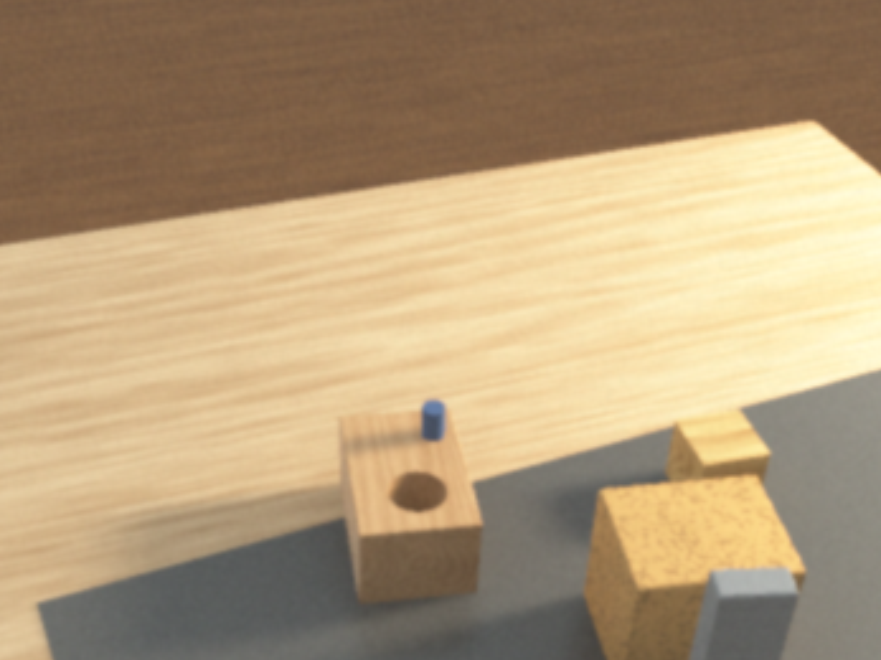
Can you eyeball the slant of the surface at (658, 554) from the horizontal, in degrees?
0
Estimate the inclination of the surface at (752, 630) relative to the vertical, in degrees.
0
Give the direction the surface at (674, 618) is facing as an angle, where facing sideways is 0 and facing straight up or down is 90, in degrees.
0
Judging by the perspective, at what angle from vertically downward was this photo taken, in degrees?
54
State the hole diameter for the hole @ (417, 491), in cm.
2.6
